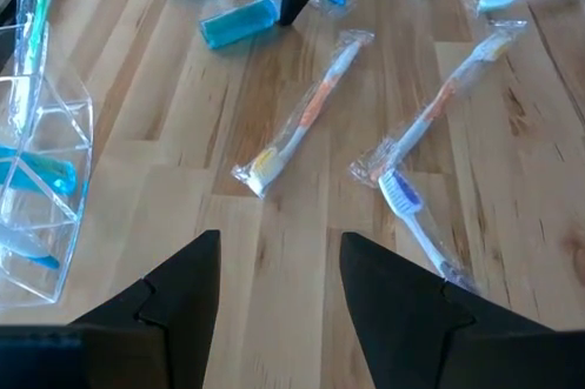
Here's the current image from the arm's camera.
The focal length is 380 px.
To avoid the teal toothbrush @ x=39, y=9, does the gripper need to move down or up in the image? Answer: down
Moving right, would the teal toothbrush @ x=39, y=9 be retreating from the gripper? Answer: no
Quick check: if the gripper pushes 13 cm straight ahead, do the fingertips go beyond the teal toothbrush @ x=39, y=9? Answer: no
